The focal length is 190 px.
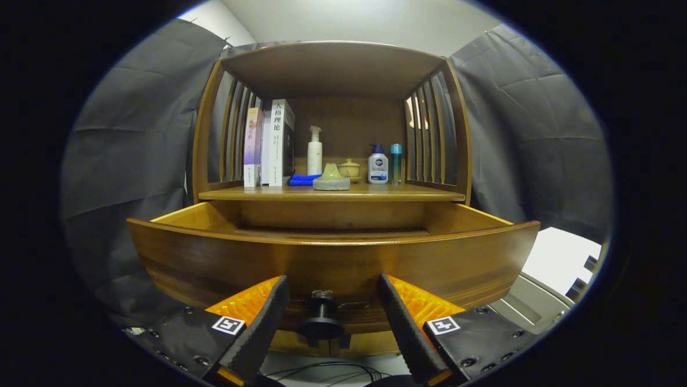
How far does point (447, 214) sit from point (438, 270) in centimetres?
25.7

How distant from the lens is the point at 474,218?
10.39 inches

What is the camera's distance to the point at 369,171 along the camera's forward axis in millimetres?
575

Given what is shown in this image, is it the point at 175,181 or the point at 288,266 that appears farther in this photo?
the point at 175,181

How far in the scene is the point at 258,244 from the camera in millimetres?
127

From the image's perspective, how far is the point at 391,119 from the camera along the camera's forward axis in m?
0.64

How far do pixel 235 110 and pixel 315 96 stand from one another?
30.8 cm

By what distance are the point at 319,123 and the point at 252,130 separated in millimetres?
270

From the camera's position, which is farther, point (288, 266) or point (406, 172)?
point (406, 172)

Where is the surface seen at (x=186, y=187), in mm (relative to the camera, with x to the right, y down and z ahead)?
(-795, -53, 720)

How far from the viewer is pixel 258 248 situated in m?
0.13

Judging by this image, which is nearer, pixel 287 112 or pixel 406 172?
pixel 287 112

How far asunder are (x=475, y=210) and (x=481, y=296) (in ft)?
0.56

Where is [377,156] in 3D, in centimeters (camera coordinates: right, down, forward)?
(10.3, -12.9, 55.6)

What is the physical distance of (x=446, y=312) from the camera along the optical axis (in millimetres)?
73

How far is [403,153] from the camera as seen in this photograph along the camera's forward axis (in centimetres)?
64.9

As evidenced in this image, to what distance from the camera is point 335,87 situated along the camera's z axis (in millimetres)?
538
